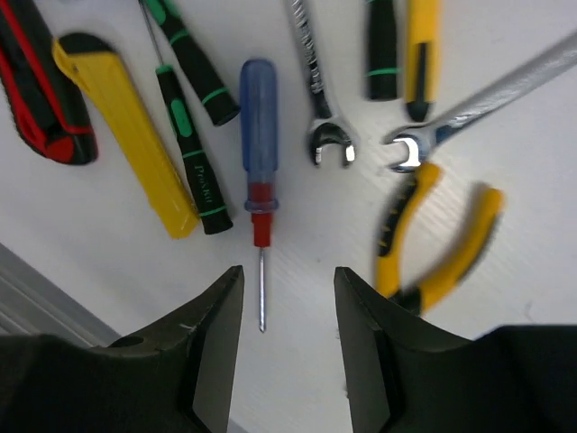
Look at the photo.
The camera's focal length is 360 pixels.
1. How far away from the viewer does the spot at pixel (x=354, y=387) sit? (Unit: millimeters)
104
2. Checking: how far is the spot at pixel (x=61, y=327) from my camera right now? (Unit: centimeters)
26.3
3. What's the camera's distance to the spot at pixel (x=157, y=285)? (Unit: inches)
9.5
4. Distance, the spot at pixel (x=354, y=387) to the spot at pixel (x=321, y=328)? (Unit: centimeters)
13.5
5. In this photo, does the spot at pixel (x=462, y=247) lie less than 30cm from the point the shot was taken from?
Yes.
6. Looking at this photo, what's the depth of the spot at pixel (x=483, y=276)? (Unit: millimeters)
215
